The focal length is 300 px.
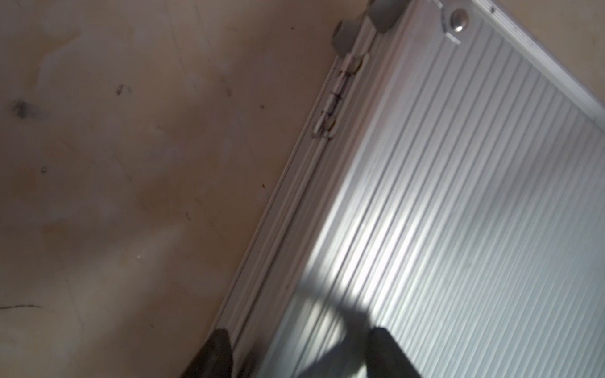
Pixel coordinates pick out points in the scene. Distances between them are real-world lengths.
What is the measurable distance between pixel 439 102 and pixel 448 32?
0.065 feet

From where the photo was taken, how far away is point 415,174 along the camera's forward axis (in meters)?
0.092

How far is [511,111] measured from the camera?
0.101 meters

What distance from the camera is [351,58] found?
102 mm

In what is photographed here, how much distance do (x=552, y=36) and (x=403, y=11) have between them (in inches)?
6.19

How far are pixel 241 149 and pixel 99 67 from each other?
64 millimetres

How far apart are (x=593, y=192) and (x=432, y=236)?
0.250 ft

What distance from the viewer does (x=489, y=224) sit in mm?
104

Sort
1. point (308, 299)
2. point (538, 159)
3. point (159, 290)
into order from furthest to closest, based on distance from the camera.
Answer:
point (159, 290) → point (538, 159) → point (308, 299)

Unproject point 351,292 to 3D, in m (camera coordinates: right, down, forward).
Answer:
(0.014, 0.028, 0.090)

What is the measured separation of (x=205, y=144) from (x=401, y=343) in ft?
0.341

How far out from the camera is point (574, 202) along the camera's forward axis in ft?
0.383

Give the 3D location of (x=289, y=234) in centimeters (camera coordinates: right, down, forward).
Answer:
(-0.4, 1.3, 9.5)

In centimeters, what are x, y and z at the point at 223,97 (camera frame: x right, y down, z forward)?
(-3.5, -3.8, 13.1)

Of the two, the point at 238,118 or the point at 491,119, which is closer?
the point at 491,119

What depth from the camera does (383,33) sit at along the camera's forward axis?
0.093m

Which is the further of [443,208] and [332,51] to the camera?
[332,51]

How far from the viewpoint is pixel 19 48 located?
0.351 ft

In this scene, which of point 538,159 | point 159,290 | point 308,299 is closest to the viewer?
point 308,299

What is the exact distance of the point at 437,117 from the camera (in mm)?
92

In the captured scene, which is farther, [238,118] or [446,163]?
[238,118]

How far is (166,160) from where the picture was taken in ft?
0.418

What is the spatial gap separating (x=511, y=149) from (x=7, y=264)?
19.1cm
